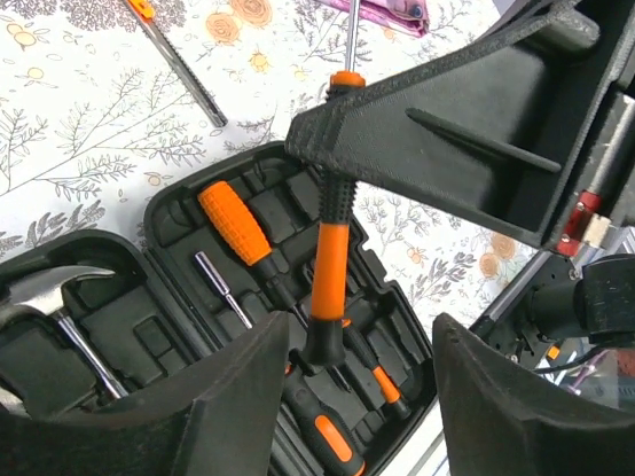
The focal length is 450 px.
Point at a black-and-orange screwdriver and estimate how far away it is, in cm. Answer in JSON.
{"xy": [230, 216], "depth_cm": 31.2}
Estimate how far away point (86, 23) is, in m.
0.313
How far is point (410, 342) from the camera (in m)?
0.383
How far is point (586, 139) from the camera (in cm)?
13.1
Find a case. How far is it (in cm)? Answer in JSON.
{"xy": [156, 317], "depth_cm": 27.8}
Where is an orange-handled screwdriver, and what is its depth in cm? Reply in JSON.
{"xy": [324, 431], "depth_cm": 31.5}
